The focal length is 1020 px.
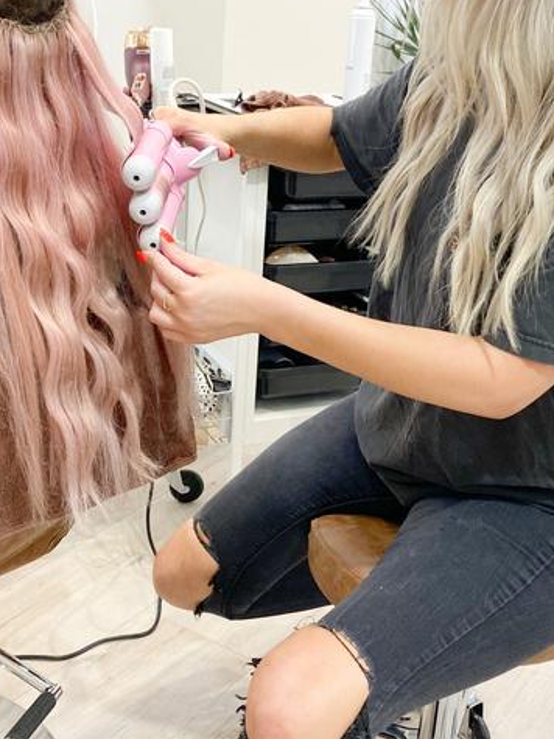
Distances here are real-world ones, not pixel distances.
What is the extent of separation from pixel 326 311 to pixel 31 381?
297mm

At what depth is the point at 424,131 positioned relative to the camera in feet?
3.82

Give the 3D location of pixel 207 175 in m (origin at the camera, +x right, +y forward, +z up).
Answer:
(-0.15, 2.12, 0.41)

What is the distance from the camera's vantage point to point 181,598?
134 cm

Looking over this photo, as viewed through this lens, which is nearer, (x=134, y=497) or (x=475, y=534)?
(x=475, y=534)

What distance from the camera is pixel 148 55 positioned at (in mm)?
1984

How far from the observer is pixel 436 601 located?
103cm

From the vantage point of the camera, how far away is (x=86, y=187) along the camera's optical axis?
99 centimetres

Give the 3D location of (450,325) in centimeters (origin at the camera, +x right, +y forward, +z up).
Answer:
(18, 105, 5)

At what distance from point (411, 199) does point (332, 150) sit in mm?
280

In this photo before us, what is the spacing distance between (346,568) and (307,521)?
138 mm

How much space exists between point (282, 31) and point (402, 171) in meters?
1.75

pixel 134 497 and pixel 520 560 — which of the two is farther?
pixel 134 497

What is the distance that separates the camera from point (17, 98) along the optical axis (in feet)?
2.98

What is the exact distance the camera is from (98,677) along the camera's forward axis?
5.41 ft

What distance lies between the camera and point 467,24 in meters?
1.04

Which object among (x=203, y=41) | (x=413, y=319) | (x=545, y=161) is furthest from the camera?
(x=203, y=41)

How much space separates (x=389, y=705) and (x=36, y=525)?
0.39m

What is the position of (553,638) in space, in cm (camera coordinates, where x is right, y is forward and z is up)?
(28, 108, -27)

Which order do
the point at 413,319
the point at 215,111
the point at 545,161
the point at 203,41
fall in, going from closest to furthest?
the point at 545,161 → the point at 413,319 → the point at 215,111 → the point at 203,41

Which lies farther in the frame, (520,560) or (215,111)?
(215,111)

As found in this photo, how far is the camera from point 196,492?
2.11 m

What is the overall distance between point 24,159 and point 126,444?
327mm
